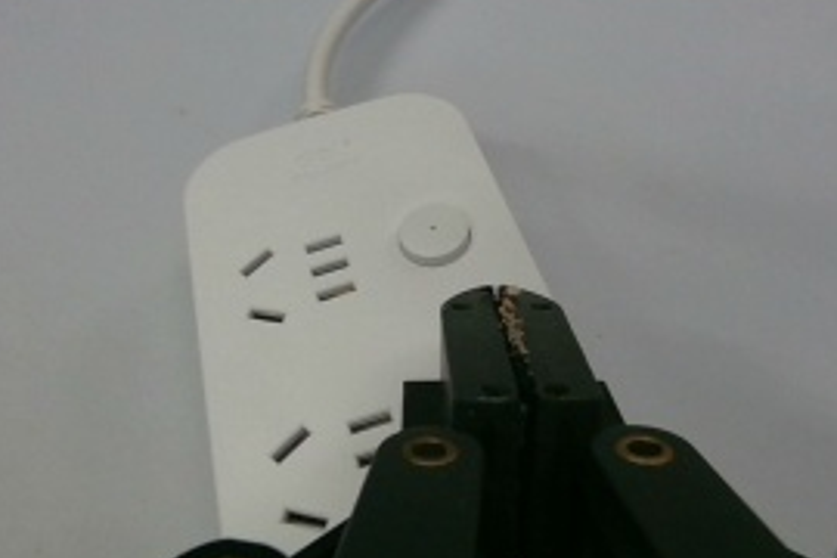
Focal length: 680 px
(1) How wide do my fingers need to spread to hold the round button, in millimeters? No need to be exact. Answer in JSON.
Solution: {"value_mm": 14}
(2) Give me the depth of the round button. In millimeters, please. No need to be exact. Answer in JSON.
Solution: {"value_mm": 135}
